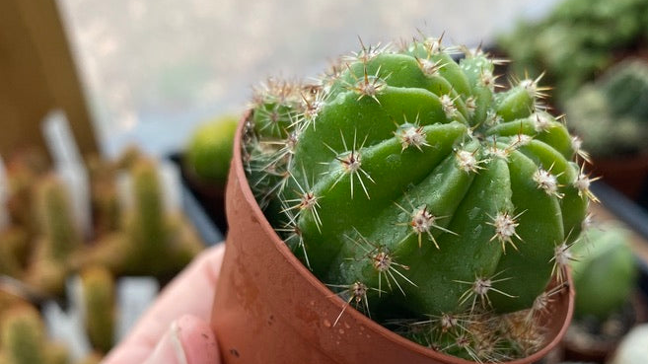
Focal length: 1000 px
Tell me how wide the spiny cactus top located at (419, 182) is. Roughly is fine.
=> 0.06 m
Depth comparison between the white plant tag located at (67, 329) and the spiny cactus top located at (419, 182): which is farther?
[A] the spiny cactus top
[B] the white plant tag
=> [B] the white plant tag
